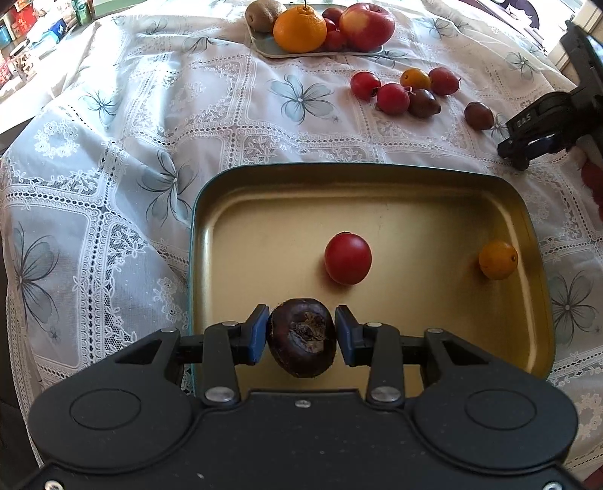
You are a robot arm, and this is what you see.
| foreground pick, the kiwi seen at (263, 14) vs the red tomato seen at (347, 258) | the red tomato |
| the red tomato seen at (347, 258) width estimate | 1.4 inches |
| closest between the apple seen at (367, 26) and the small orange fruit seen at (498, 259) | the small orange fruit |
| depth order the gold tray seen at (241, 210) vs the pale plate seen at (263, 47) - farther | the pale plate |
